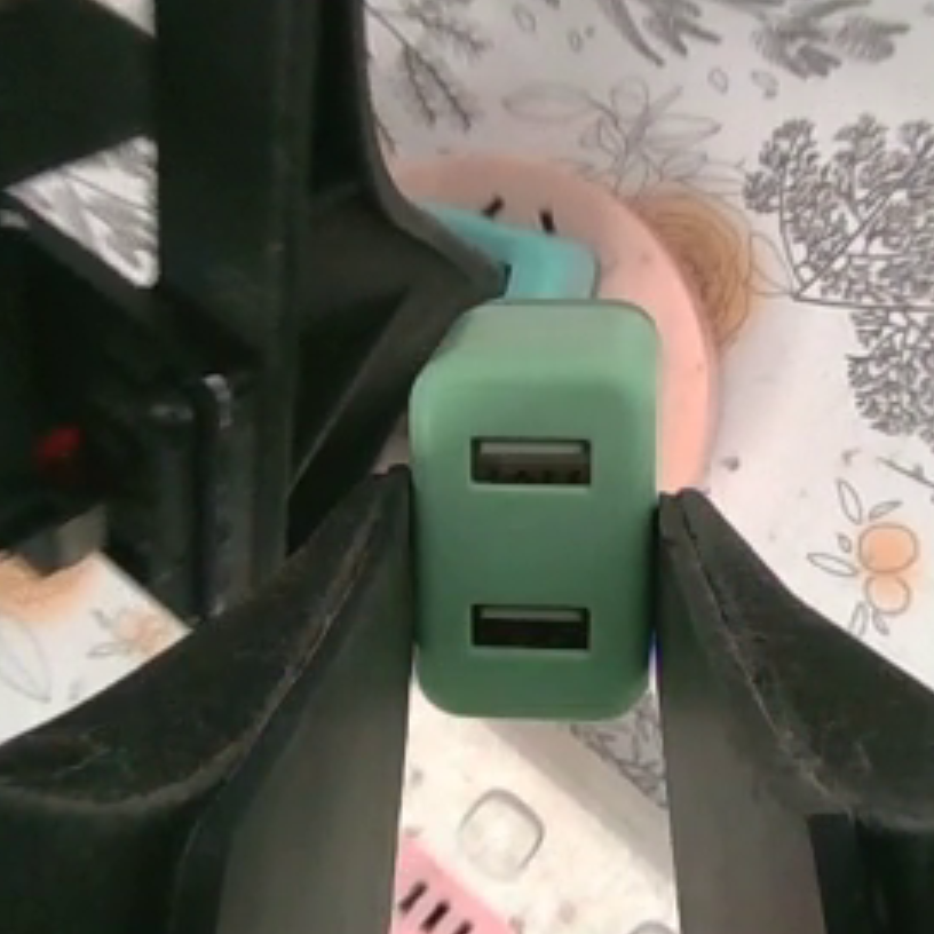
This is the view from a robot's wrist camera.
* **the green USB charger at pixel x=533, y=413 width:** 24 millimetres
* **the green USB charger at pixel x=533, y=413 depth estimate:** 137 millimetres
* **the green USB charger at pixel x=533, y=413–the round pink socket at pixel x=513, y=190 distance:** 170 millimetres
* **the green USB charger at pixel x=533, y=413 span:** 45 millimetres
